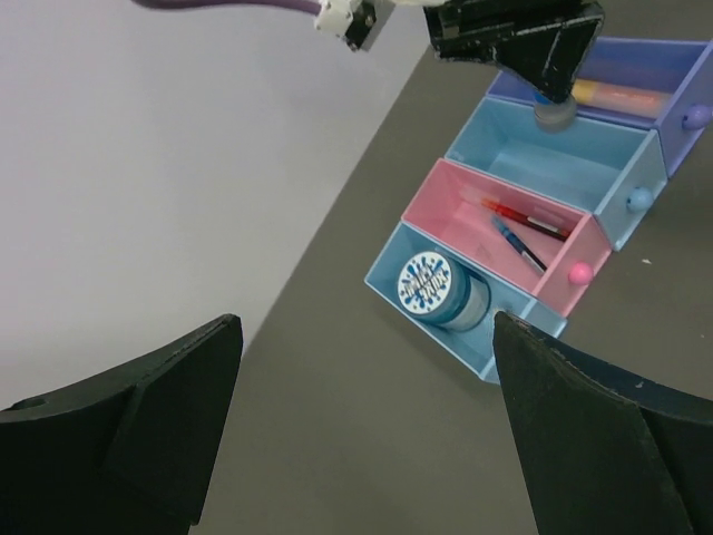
Question: How far left/right must the TCP travel to sit in line with the orange highlighter at pixel (632, 100)? Use mm.
Answer: right by 241 mm

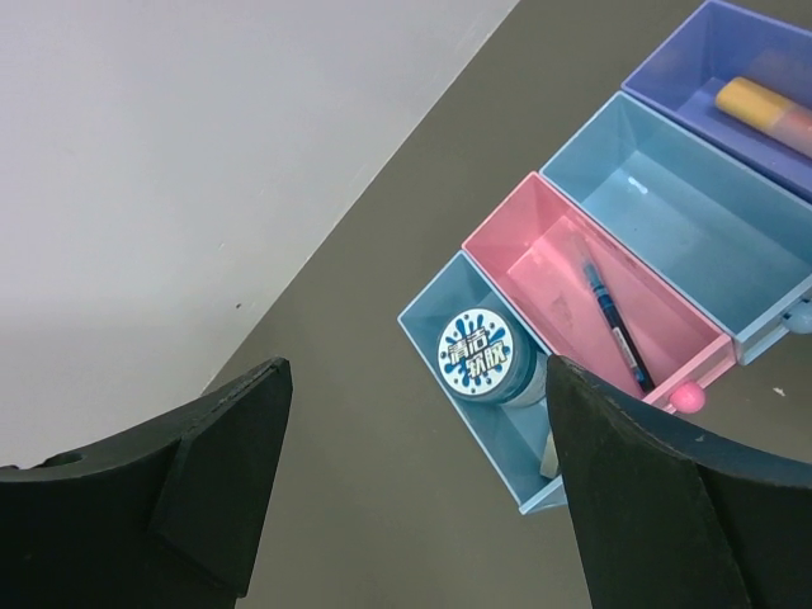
Question: How far left/right must the TCP travel to sit in line with the orange highlighter? Use mm.
Answer: right by 219 mm

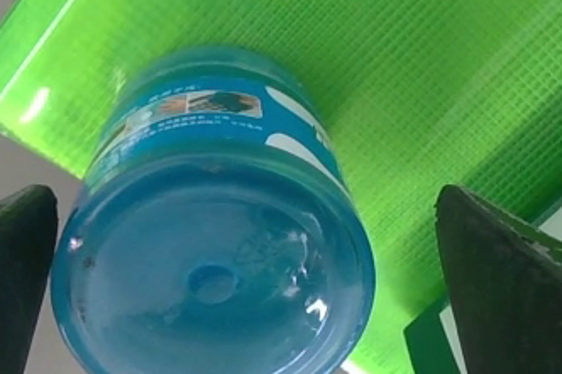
Question: How far left/right must the TCP travel to sit in line with the round blue plastic pot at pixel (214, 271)? Use mm.
Answer: left by 5 mm

